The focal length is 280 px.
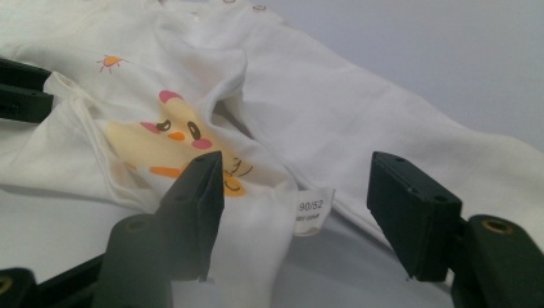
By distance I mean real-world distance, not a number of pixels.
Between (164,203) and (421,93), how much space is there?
18.2cm

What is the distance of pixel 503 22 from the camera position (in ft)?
0.71

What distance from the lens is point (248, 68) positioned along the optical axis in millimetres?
228

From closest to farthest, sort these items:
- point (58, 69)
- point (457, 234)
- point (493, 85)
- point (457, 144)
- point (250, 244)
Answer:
point (457, 234)
point (250, 244)
point (457, 144)
point (493, 85)
point (58, 69)

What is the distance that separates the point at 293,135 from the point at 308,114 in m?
0.02

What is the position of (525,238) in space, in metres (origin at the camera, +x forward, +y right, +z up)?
(0.061, 0.056, -0.019)

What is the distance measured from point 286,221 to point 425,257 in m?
0.07

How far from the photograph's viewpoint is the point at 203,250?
7.4cm

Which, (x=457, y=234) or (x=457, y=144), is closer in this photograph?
(x=457, y=234)

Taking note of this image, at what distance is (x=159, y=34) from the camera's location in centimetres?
25.5

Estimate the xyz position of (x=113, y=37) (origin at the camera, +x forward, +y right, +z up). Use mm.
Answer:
(289, -165, 121)

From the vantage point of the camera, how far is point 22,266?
0.15 m

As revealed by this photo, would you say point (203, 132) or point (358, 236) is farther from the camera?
point (203, 132)

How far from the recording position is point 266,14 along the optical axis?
9.78 inches

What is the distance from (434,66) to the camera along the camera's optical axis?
0.660 feet

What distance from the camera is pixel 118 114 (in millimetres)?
204

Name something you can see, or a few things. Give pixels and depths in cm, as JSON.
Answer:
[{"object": "size label", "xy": [309, 212], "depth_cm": 12.7}]

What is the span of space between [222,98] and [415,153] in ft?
0.40
